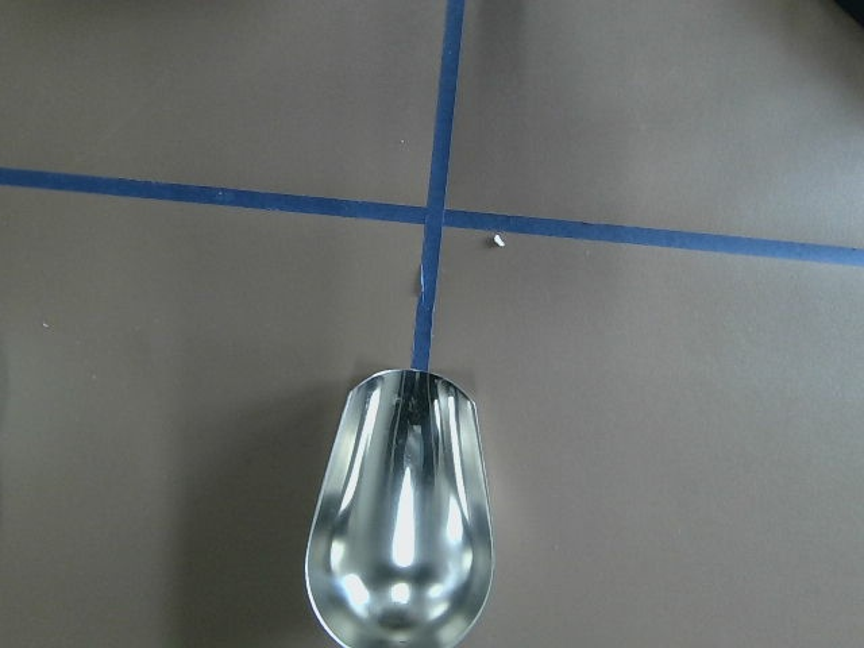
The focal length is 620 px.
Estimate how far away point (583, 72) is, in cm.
36.0
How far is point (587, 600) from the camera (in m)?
0.363
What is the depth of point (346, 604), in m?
0.327
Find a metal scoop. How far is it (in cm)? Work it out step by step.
Location: (400, 560)
Edges: (317, 508), (488, 508)
Span in pixels = 488 − 317 = 171 px
True span ≈ 9.2 cm
Depth = focal length × true span / span in pixels = 620 × 9.2 / 171 = 33.4 cm
